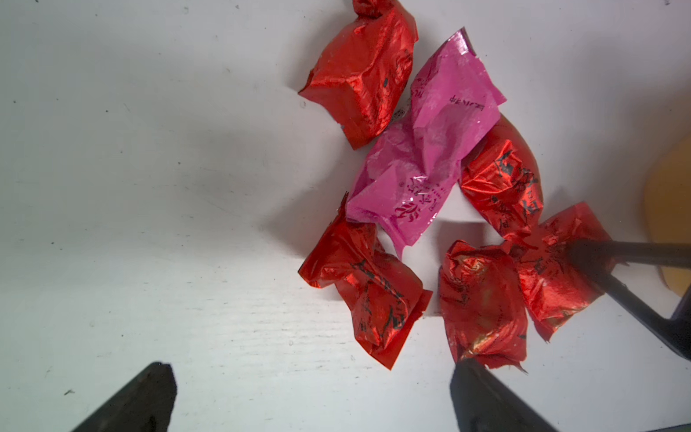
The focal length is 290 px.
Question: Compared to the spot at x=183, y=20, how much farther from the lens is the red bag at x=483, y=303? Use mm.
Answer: 51 millimetres.

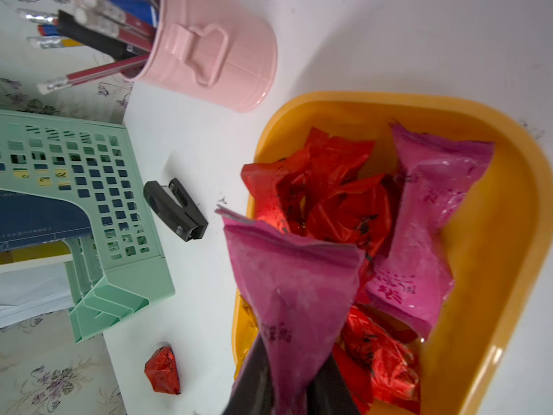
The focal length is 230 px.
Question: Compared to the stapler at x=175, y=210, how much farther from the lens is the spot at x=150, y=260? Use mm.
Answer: 82 millimetres.

